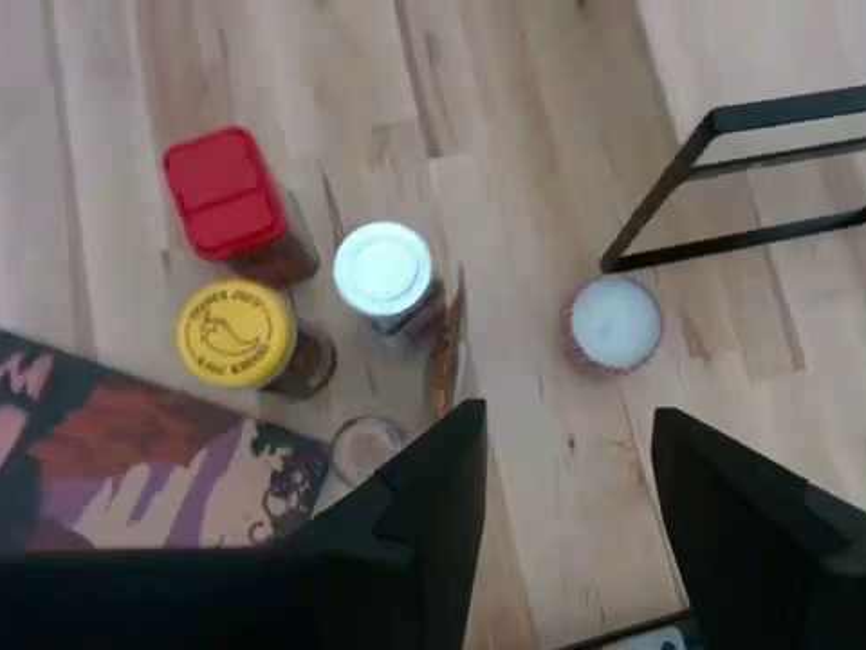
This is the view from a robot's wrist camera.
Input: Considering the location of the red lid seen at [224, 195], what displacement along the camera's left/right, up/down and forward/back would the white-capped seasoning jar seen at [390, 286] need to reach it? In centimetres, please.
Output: left by 9.0 cm / up by 4.8 cm / forward by 2.7 cm
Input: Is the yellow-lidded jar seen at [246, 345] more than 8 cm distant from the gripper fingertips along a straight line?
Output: yes
